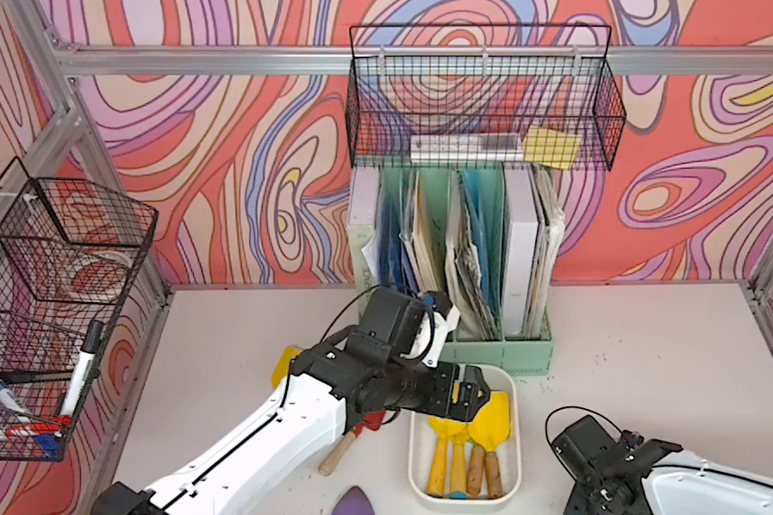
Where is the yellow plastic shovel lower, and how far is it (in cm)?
(437, 469), 96.0 cm
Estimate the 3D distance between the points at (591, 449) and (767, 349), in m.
0.583
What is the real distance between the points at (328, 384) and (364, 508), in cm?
40.6
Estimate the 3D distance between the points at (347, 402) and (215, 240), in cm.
73.2
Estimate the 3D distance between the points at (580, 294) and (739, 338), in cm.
29.6
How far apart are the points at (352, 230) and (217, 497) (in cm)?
54.6
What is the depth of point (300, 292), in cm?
124.9
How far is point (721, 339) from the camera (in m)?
1.154
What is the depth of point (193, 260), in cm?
121.7
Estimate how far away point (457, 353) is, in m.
1.039
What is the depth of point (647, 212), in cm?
115.4
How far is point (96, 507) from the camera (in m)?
0.455
